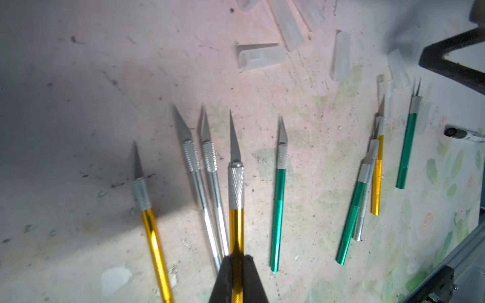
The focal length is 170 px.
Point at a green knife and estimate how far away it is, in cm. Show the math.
Location: (282, 139)
Endpoints: (275, 272), (284, 124)
Apparent size = sqrt((284 - 275)^2 + (272 - 124)^2) = 148 px
True size ≈ 12.8 cm
Depth = focal length * true size / apparent size = 170 * 12.8 / 148 = 14.7 cm
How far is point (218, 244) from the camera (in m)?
0.142
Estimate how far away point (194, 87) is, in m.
0.119
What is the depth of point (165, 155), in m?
0.118
